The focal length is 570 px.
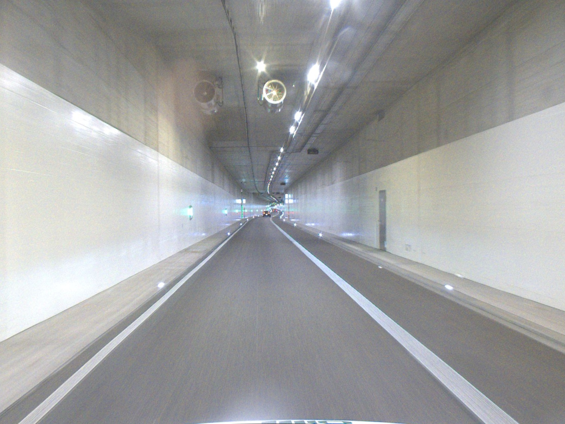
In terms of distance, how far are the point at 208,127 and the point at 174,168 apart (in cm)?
1010

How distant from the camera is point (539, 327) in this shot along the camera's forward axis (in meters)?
7.66

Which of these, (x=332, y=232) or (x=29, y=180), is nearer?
(x=29, y=180)

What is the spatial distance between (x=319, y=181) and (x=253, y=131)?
47.5 feet

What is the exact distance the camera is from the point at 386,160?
68.6 feet

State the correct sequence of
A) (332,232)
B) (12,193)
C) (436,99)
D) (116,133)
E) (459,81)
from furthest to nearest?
(332,232) → (436,99) → (459,81) → (116,133) → (12,193)

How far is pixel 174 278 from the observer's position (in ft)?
42.2

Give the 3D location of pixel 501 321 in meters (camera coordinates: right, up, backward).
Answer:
(3.13, -1.49, -8.19)

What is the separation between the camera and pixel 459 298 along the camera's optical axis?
10372mm

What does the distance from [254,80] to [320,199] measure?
76.8ft

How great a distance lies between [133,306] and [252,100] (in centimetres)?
1647

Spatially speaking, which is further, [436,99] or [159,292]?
[436,99]

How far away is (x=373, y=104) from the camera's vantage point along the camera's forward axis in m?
19.9

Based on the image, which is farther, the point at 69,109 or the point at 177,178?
the point at 177,178

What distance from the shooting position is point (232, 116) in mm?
27730

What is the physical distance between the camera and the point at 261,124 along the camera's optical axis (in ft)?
95.5

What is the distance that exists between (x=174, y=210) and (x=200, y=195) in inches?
345

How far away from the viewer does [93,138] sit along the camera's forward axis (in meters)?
9.86

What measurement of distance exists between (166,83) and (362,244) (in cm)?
1145

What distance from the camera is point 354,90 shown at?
55.4 ft

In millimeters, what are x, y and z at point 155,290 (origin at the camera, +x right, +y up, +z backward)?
(-2472, -1443, -11039)

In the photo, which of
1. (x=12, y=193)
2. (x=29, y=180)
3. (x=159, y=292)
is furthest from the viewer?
(x=159, y=292)

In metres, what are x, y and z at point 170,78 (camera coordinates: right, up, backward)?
(-3.68, 4.16, -18.60)
